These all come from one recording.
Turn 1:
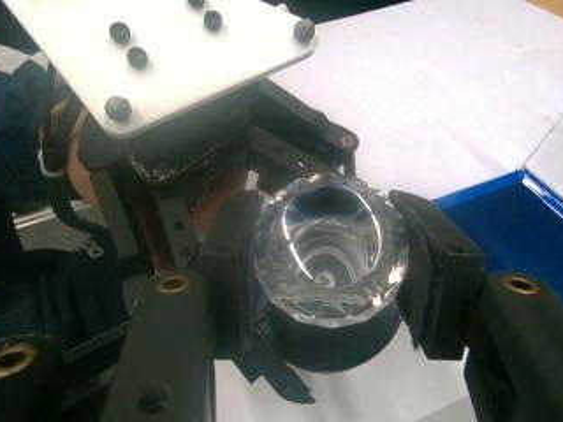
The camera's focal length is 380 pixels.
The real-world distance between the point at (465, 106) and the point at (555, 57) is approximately 130 mm.
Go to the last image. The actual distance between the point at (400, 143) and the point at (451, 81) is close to 107 mm.
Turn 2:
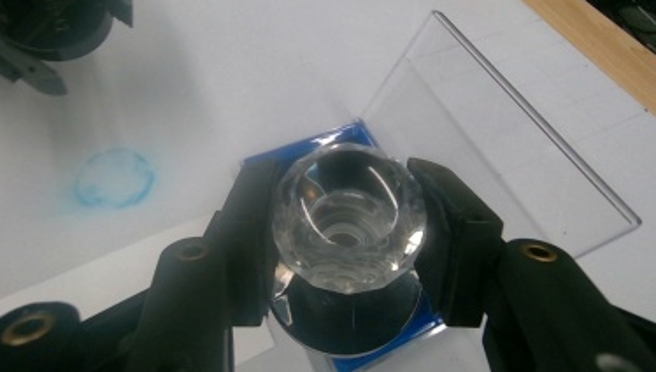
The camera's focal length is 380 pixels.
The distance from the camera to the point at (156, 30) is 305 mm.
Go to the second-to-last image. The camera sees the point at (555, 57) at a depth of 370 mm.
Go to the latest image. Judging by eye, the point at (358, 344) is 90 mm from the camera.
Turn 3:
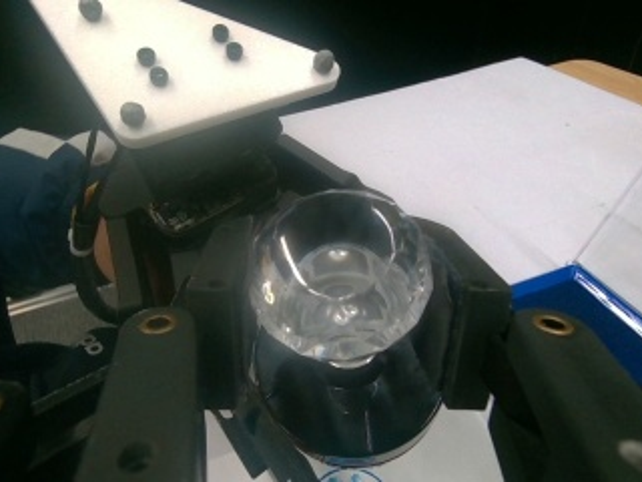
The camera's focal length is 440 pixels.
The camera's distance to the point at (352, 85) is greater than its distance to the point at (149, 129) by 1059 mm.
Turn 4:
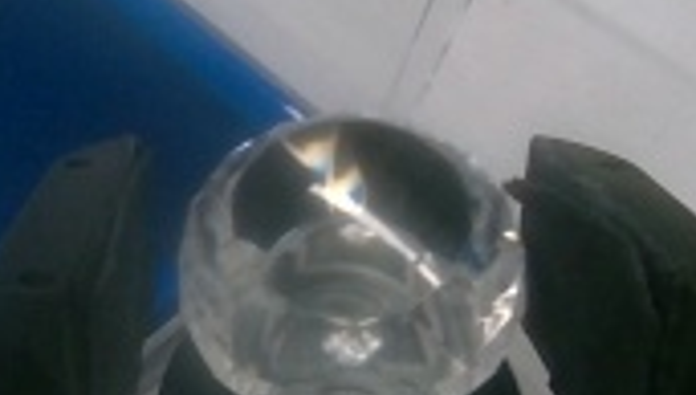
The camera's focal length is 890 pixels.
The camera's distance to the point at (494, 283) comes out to 73 mm.
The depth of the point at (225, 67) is 170 mm.
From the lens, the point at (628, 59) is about 196 mm away.
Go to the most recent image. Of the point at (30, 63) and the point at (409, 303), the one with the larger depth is the point at (30, 63).
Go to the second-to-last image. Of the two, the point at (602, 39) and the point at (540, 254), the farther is the point at (602, 39).
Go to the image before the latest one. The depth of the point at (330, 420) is 90 mm.
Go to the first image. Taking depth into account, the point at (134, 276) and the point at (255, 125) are 76 mm apart.
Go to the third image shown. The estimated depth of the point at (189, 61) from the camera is 108 mm.
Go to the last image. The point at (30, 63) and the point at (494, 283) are 129 mm apart.
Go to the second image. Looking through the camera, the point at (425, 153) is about 270 mm away.
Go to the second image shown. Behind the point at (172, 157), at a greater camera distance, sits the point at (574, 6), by 161 mm.
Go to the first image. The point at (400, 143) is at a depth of 310 mm.
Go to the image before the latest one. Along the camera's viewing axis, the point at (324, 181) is 166 mm out.
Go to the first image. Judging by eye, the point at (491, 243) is 221 mm from the camera.
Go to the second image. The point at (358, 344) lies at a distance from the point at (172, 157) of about 201 mm.
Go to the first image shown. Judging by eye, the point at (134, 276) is 135 mm from the camera.
